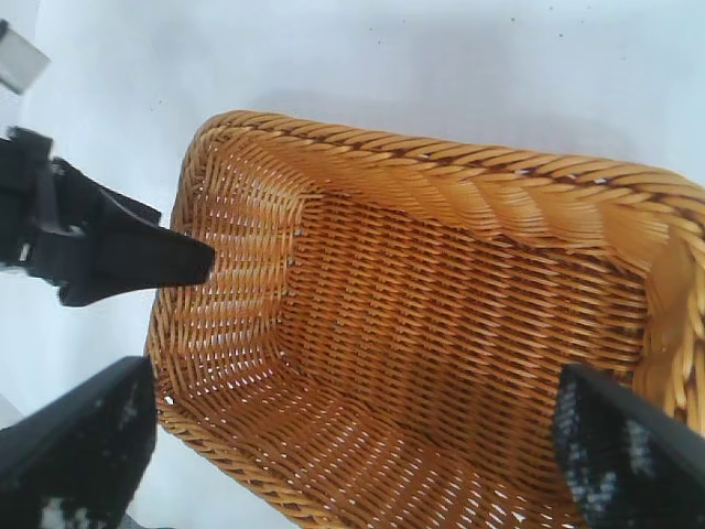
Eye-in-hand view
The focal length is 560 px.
How much distance separates the camera from the point at (366, 321)? -> 33.3 centimeters.
Tell which is farther away: the point at (163, 375) or the point at (630, 151). -> The point at (163, 375).
Compare the point at (479, 486) with the point at (95, 433): which one is closer to the camera? -> The point at (95, 433).
Estimate the camera's range to the point at (391, 441). -> 30.8 centimeters.
camera to the point at (571, 290) distance pls -> 26.9 centimeters.
